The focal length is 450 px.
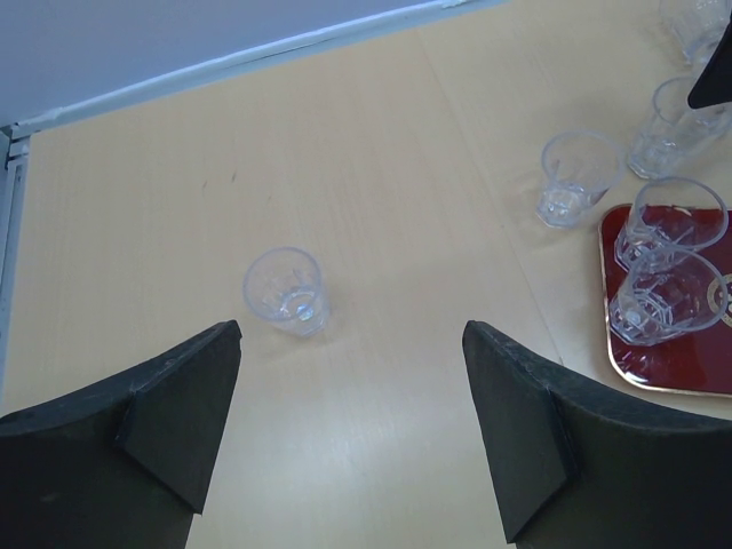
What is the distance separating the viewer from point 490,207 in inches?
17.22

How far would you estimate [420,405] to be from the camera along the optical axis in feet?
1.211

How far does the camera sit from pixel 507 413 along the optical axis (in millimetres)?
108

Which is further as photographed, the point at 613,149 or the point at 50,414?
the point at 613,149

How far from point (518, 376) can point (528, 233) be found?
0.348m

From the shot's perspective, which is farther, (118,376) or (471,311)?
(471,311)

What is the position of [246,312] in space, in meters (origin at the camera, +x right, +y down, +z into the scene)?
(-0.116, 0.030, 0.423)

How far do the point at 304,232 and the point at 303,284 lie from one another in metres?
0.065

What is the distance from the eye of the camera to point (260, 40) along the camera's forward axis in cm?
57.2

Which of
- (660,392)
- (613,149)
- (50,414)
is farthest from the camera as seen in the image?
(613,149)

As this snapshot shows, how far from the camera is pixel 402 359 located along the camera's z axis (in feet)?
1.268

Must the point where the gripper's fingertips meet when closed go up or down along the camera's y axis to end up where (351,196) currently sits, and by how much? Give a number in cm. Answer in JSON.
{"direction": "up", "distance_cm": 10.3}

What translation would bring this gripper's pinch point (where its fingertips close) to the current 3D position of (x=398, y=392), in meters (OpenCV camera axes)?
(0.031, 0.078, 0.226)

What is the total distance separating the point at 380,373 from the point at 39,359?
332mm

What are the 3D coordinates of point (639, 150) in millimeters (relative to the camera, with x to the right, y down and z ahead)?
(271, -131, 443)

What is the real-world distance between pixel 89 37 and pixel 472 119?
45.4cm

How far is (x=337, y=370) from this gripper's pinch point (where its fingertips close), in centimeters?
24.9

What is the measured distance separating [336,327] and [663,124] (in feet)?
1.263

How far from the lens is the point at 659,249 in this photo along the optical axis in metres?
0.368

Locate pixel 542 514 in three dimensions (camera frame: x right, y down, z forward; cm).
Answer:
(3.4, 4.6, 8.7)

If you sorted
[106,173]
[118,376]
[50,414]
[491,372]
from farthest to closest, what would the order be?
[106,173], [491,372], [118,376], [50,414]

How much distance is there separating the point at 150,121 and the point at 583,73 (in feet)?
1.670

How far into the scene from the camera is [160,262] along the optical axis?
45.6cm

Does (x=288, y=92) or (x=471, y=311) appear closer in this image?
(x=471, y=311)

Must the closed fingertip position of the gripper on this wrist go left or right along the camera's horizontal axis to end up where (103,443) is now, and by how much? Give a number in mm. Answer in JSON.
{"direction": "left", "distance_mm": 39}

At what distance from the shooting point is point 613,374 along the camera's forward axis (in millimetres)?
360

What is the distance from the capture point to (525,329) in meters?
0.385
